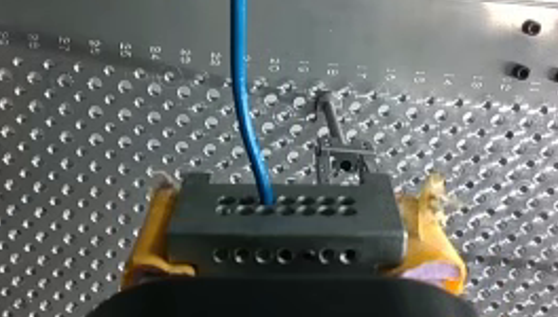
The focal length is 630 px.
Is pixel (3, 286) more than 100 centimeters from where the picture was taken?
no
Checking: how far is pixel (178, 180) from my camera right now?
It's 45.9 centimeters away.
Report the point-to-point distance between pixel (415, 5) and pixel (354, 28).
They're about 4.2 centimeters apart.
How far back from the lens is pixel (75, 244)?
About 47.7 centimeters.
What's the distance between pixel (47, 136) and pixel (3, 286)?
My estimate is 13.1 centimeters.
